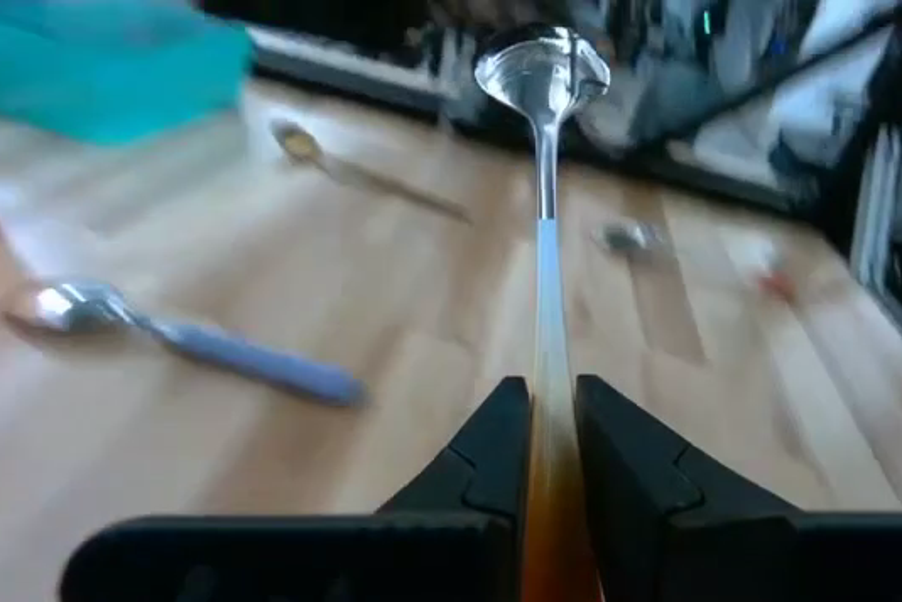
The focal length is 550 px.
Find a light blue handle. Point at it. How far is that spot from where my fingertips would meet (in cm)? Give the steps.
Where the fingertips would meet: pixel (556, 405), depth ≈ 11.0 cm
Light blue handle: pixel (323, 381), depth ≈ 24.5 cm
Forward = object depth − fingertip depth = 24.5 − 11.0 = 13.5 cm
Right of the fingertips ≈ -9.1 cm
Down from the fingertips ≈ 1.3 cm
Distance = √(forward² + right² + down²) = √(13.5² + (-9.1)² + 1.3²) = 16.3 cm
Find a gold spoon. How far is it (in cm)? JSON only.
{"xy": [301, 146], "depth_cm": 44.6}
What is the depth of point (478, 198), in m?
0.46
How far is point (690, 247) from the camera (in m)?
0.48
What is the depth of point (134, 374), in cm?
23.3
